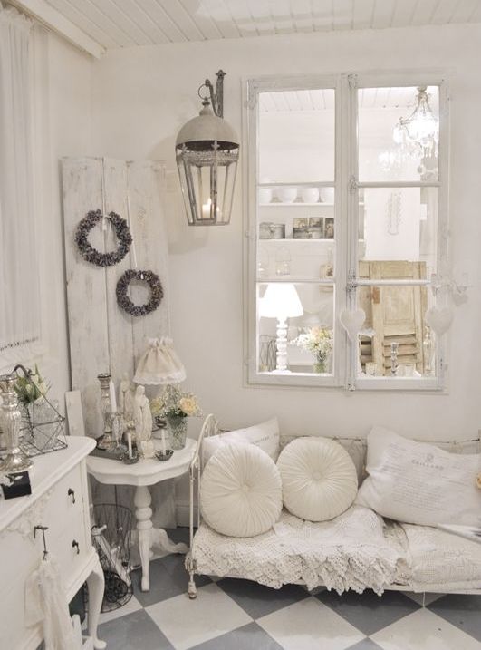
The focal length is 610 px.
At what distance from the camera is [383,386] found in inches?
128

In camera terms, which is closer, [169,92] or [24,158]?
[24,158]

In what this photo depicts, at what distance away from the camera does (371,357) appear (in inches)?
130

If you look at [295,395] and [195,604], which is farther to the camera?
[295,395]

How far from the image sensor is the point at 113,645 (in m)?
2.50

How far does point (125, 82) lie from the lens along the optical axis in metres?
3.33

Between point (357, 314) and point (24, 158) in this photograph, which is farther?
point (357, 314)

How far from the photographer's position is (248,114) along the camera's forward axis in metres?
3.23

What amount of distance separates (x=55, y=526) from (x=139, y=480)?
68 centimetres

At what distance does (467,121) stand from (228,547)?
2390 millimetres

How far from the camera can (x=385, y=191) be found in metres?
3.21

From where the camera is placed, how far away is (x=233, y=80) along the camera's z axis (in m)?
3.23

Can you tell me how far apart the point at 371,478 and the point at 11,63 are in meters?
2.55

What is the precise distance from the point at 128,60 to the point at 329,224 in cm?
142

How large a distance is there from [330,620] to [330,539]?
13.1 inches

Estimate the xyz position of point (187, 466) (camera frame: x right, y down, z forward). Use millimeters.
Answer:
(-252, 679, 2916)

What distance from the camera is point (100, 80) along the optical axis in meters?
3.35

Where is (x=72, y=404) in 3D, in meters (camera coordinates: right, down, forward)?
(-0.85, 0.41, 3.09)

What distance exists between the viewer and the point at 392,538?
9.37ft

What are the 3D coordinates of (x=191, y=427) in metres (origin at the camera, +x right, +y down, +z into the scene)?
(-0.28, 0.59, 3.49)

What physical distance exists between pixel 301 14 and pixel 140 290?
1.57 metres
